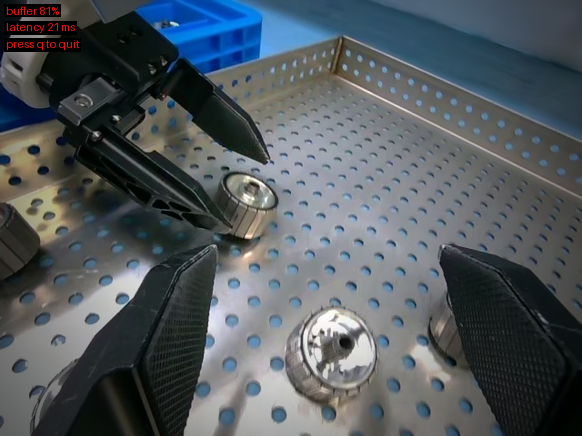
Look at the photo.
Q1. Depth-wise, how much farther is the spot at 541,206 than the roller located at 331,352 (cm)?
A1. 13.1 cm

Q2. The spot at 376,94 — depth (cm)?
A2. 37.0 cm

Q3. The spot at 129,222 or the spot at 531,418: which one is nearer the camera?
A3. the spot at 531,418

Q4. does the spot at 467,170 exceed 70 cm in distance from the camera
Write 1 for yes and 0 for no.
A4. 0

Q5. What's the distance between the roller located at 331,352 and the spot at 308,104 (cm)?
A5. 24.6 cm

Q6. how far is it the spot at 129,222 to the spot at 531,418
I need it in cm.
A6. 19.9 cm

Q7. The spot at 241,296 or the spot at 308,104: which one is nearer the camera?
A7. the spot at 241,296

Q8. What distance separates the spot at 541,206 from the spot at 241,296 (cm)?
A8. 24.8 cm

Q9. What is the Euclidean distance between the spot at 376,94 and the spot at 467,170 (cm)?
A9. 12.6 cm

